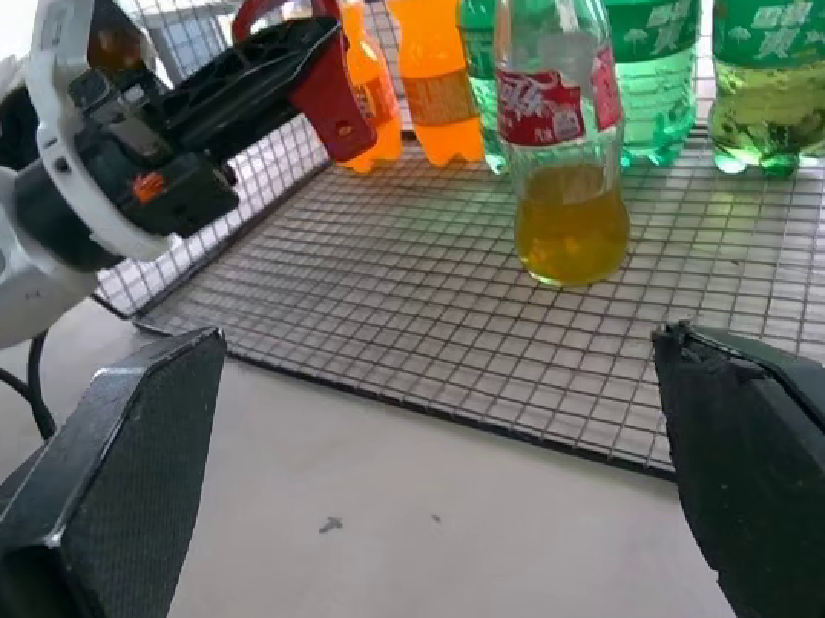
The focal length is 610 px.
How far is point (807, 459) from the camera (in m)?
0.06
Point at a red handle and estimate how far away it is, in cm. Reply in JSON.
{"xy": [325, 98], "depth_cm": 23.6}
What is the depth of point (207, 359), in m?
0.10
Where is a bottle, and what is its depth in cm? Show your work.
Location: (560, 117)
Edge pixels: (499, 106), (618, 99)
Span in pixels = √((618 − 499)² + (106 − 99)²) = 119 px
Physical span ≈ 4.8 cm
Distance = focal length × physical span ÷ span in pixels = 610 × 4.8 ÷ 119 = 24.6 cm
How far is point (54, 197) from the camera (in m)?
0.22
